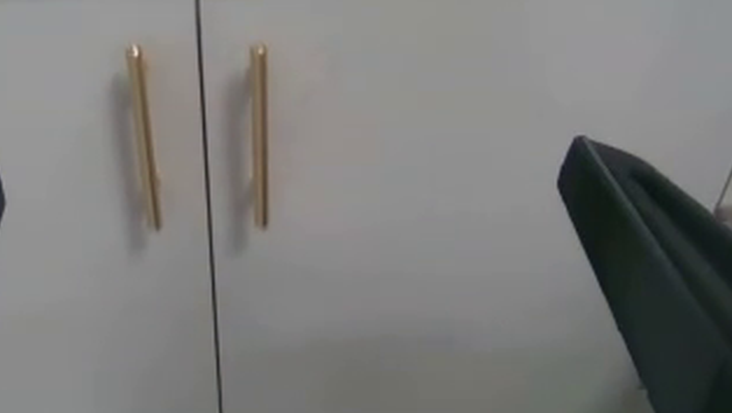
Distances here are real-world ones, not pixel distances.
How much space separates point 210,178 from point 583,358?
39.6 centimetres

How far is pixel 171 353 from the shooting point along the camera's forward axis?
26.15 inches

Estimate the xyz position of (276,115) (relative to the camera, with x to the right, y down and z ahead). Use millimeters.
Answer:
(-63, -64, 531)

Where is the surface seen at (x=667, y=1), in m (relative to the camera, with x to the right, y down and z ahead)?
(0.190, -0.132, 0.528)

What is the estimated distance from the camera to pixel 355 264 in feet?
2.066

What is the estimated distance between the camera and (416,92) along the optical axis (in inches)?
21.17

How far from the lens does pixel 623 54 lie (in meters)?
0.547

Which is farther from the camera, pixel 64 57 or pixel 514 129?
pixel 514 129

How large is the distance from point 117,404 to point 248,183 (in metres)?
0.286

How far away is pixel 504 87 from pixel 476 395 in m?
0.336

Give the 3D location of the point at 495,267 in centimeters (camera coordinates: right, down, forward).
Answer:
(10.3, 5.0, 65.5)

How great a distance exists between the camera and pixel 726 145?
612 mm

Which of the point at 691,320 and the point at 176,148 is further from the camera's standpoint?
the point at 176,148

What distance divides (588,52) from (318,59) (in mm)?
181

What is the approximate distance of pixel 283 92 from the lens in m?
0.520

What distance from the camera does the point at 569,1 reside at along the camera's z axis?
0.515 m

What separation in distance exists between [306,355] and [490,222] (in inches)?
8.04

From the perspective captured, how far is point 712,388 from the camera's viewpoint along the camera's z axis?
0.099 m

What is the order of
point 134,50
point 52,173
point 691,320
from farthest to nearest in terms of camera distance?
point 52,173
point 134,50
point 691,320

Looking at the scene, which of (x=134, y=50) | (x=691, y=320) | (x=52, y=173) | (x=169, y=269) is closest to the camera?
(x=691, y=320)

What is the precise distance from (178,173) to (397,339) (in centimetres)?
26.1

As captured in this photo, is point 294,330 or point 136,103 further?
point 294,330

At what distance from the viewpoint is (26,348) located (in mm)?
634
